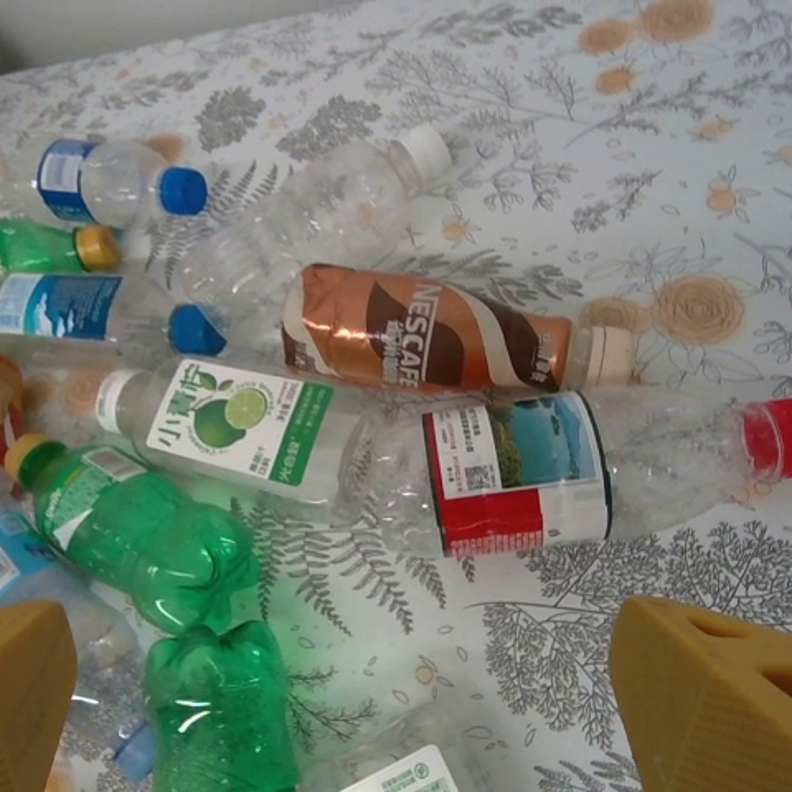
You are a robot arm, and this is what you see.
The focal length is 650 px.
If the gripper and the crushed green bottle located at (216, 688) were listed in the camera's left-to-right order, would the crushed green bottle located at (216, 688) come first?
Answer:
Yes
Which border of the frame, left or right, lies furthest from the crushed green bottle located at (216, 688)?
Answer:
Right
